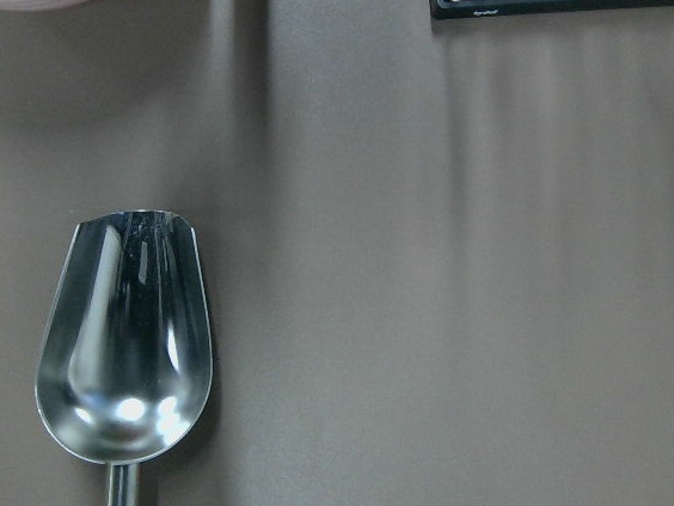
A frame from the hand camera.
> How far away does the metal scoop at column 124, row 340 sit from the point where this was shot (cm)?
Roughly 32.0 centimetres from the viewpoint.
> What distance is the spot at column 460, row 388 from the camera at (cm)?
Close to 35.9 centimetres.
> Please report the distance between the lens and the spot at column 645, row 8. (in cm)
37.1 centimetres or so.
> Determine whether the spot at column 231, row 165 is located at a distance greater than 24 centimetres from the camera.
Yep.
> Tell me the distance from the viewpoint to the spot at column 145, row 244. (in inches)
Looks like 13.2 inches.
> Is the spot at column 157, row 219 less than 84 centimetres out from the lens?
Yep.
